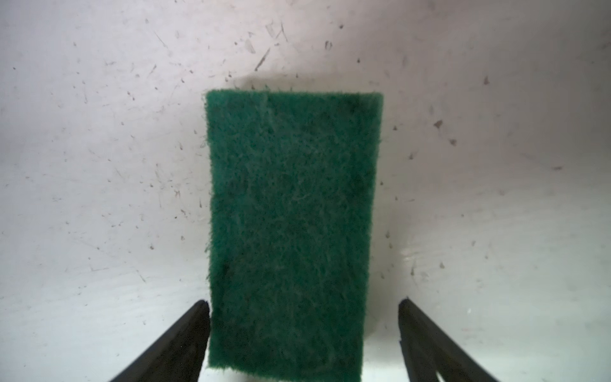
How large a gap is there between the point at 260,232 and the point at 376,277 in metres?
0.061

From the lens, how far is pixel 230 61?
0.341 ft

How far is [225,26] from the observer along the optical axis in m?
0.103

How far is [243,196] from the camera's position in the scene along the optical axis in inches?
3.47

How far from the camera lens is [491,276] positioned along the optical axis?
3.93 inches

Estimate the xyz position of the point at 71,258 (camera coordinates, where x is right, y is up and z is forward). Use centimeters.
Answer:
(-13.5, -3.8, 12.4)

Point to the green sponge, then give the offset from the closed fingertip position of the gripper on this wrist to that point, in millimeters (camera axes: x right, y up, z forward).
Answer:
(291, 224), offset (-4, 36, -7)

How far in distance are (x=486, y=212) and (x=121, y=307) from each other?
0.647 ft

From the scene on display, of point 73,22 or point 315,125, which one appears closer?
point 315,125

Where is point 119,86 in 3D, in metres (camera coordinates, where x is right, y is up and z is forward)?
(-0.096, 0.049, 0.111)

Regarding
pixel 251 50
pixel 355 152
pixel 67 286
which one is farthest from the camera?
pixel 67 286

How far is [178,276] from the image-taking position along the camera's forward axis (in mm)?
118

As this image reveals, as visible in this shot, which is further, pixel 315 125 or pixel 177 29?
pixel 177 29

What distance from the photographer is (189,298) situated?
0.118 meters

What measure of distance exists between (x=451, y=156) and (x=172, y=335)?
128mm

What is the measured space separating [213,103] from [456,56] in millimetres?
105

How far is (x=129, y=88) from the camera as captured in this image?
11.1 cm

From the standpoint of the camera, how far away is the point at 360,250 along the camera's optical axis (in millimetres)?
84
